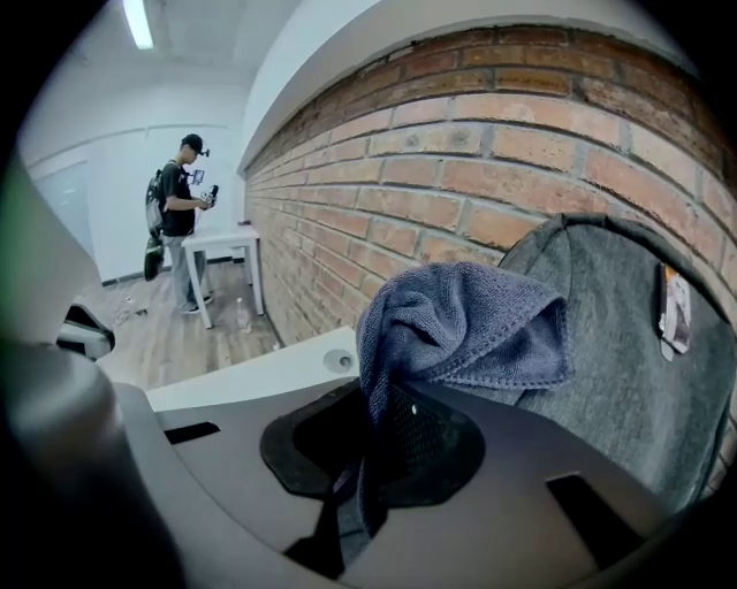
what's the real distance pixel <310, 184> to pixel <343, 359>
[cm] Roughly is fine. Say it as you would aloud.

fifty-five centimetres

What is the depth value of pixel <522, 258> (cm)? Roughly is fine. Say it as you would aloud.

twelve centimetres

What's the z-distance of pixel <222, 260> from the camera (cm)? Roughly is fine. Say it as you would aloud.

two hundred thirty-seven centimetres

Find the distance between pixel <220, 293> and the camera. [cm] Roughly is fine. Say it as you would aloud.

one hundred sixty-six centimetres

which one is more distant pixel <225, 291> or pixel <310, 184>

pixel <225, 291>

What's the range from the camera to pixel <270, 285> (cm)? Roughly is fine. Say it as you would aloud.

one hundred fifteen centimetres

